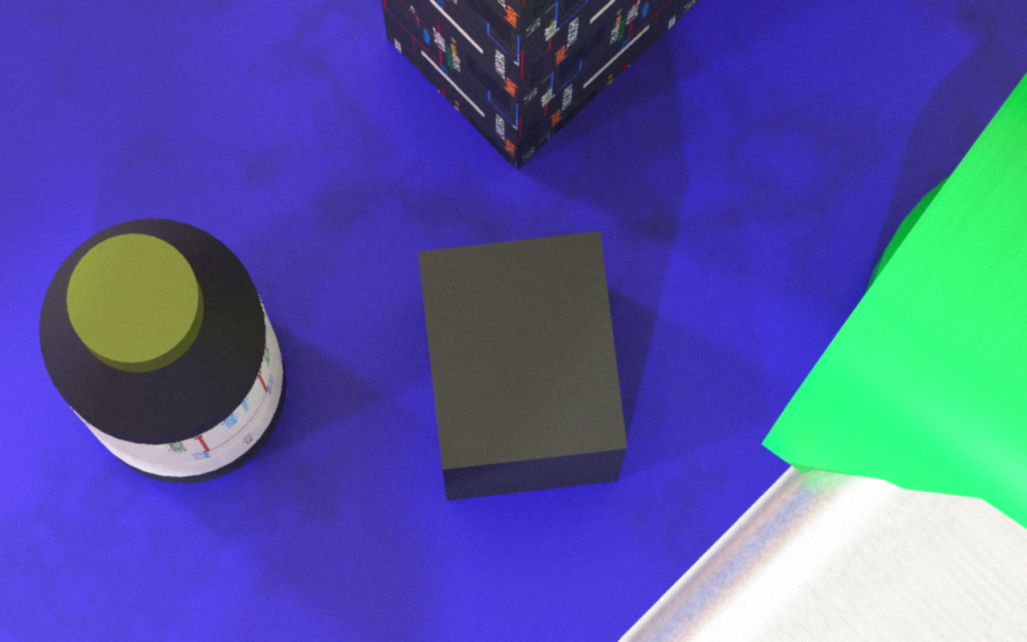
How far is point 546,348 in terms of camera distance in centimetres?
74.5

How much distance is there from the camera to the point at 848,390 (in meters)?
0.450

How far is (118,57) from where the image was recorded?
821 mm

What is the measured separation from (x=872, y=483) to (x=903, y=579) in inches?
0.64

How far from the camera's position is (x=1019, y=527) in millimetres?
448

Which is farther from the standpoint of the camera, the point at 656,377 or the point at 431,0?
the point at 656,377

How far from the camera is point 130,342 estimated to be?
685mm

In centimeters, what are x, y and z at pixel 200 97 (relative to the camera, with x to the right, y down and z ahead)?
(-8.5, -6.1, 81.9)

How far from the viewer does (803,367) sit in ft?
2.644

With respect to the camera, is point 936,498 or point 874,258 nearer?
point 936,498

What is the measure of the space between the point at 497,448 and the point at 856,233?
0.434ft

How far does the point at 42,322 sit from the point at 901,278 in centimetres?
32.7

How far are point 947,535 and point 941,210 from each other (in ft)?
0.161

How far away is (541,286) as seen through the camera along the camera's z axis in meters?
0.748

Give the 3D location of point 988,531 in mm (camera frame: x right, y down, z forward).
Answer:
(71, 31, 449)

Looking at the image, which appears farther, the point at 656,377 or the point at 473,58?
the point at 656,377

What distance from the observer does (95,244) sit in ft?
2.362
